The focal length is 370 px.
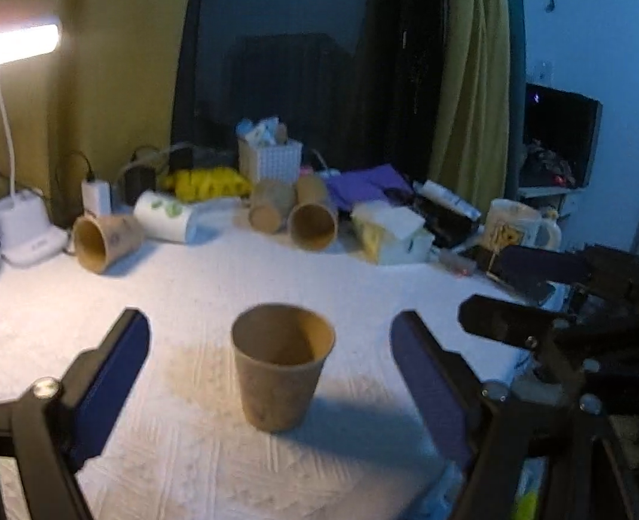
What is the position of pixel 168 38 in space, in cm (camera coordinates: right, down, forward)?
(-23.4, -35.2, 47.0)

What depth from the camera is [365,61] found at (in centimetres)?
117.9

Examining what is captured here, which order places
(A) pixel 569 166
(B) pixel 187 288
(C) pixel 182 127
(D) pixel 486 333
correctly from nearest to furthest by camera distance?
1. (D) pixel 486 333
2. (B) pixel 187 288
3. (C) pixel 182 127
4. (A) pixel 569 166

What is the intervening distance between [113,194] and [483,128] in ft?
3.719

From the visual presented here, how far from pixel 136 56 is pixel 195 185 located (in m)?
0.243

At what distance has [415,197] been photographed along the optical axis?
70.0cm

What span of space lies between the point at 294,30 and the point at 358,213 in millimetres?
592

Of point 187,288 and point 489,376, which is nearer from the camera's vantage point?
point 489,376

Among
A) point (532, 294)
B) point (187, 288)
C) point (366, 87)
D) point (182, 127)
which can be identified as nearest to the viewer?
point (187, 288)

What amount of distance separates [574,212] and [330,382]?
181.3 cm

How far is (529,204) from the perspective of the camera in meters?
1.271

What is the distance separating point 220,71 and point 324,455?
2.385 ft

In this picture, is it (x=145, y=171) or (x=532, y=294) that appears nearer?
(x=532, y=294)

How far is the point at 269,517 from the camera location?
0.195 metres

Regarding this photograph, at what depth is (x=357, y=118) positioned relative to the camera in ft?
4.118

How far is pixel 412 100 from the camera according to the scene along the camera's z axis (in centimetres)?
115.3

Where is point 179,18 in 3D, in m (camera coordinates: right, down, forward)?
(-0.215, -0.386, 0.461)

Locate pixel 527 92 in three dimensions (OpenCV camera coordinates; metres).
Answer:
(1.180, -0.859, 1.623)

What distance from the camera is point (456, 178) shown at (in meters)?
1.183

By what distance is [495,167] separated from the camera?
1.154 meters

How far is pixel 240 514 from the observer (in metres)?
0.193

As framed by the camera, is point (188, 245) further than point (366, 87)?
No

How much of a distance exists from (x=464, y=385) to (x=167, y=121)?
2.041 feet
